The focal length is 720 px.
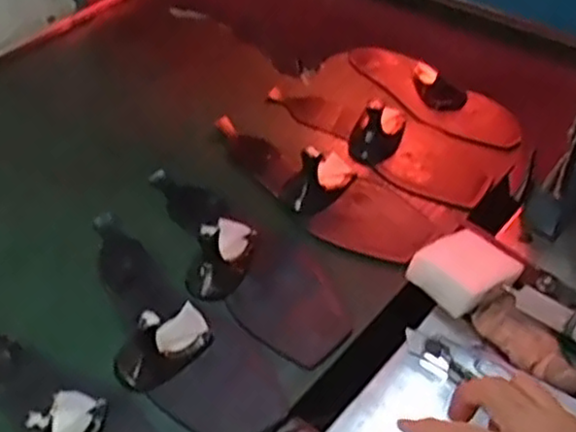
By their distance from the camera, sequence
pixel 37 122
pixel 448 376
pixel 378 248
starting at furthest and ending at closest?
1. pixel 37 122
2. pixel 378 248
3. pixel 448 376

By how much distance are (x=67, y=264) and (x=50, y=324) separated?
6.4 centimetres

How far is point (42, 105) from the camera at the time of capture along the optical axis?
79.9cm

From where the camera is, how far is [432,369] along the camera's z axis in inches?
20.68

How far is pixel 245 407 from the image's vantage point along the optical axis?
0.531 metres

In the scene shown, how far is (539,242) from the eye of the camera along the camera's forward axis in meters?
0.604

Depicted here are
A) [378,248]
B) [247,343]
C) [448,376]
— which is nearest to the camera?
[448,376]

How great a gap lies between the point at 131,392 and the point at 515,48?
37.9 centimetres

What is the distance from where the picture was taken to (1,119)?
79.2cm

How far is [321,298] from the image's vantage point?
0.604 metres

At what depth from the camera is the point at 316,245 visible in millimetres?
644

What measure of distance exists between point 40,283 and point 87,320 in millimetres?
66

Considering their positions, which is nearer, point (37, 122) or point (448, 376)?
point (448, 376)

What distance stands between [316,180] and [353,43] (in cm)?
12.8

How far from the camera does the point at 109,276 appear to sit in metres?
0.628

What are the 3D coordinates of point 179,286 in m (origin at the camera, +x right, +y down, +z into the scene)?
(-0.091, 0.059, 0.615)

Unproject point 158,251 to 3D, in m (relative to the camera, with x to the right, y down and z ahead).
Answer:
(-0.114, 0.031, 0.645)

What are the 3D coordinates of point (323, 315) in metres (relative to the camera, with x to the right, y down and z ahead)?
(0.030, 0.081, 0.592)

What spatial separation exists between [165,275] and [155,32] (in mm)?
385

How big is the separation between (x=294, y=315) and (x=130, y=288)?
0.141 meters

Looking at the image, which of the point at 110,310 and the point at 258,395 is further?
the point at 110,310

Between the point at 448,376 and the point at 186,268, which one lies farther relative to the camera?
the point at 186,268

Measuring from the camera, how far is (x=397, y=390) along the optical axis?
519 mm
